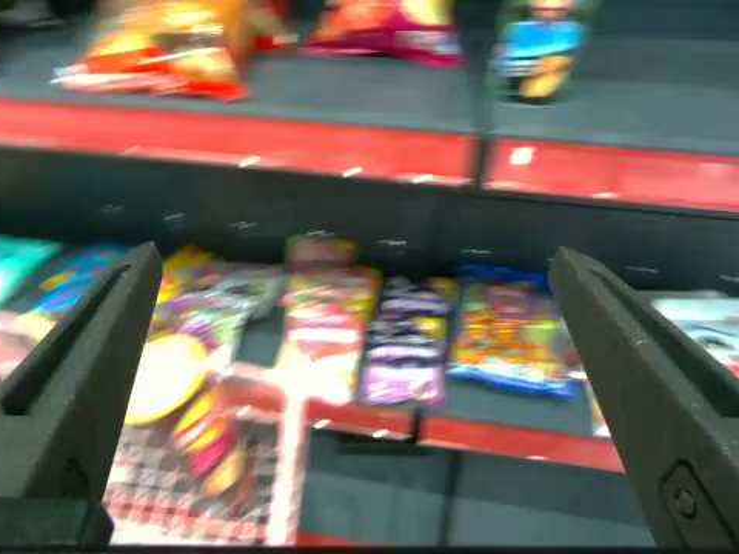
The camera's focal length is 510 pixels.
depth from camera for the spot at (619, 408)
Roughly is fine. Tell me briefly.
The depth is 10 cm.
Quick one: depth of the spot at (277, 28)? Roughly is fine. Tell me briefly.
Approximately 57 cm.
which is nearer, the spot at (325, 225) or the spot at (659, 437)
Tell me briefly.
Should be the spot at (659, 437).
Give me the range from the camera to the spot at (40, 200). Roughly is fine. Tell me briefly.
Roughly 87 cm from the viewpoint.
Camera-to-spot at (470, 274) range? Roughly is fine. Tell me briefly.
85 cm from the camera.
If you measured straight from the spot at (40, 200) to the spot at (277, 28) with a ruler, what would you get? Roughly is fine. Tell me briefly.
I get 60 cm.
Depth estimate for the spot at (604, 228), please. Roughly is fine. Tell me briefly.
I'd say 82 cm.
